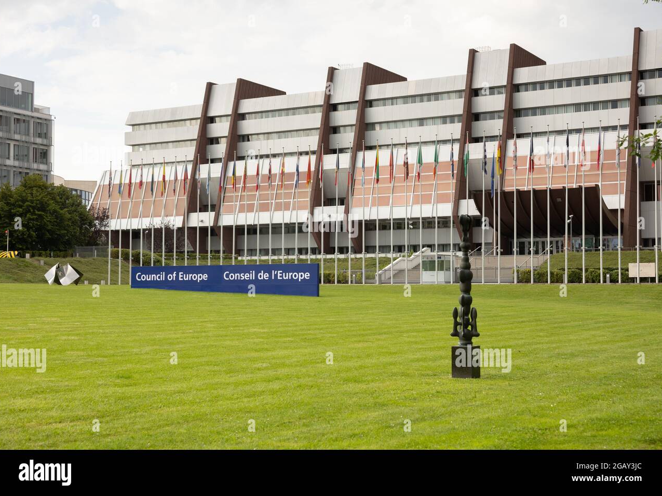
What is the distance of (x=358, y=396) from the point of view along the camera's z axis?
34.3 feet

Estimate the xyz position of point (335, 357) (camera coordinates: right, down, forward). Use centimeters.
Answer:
(8, 211, 1435)

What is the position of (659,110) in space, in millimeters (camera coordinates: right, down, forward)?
(33607, -14065, 76035)

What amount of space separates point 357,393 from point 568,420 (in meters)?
3.04

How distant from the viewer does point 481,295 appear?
45.8m

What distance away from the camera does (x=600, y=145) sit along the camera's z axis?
62.0 meters

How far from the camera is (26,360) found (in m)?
13.3

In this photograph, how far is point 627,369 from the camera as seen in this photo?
13170 mm

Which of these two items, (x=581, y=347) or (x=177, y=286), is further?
(x=177, y=286)

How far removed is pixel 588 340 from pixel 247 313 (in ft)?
39.3

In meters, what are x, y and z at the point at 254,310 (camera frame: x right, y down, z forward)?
(-2.82, 2.30, 27.23)

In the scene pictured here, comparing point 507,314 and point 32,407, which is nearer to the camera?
point 32,407

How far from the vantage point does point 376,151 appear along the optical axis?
64.8m

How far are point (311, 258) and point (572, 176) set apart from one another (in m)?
28.0

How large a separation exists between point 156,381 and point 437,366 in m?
4.94

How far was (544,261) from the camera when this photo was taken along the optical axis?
64.3 meters

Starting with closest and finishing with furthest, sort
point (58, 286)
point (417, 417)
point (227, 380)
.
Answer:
point (417, 417) < point (227, 380) < point (58, 286)

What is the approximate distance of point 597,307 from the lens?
110 ft

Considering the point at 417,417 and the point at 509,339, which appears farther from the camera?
the point at 509,339

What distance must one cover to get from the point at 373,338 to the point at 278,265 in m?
24.9

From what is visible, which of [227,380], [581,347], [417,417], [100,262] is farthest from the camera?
[100,262]

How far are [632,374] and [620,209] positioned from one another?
220 feet
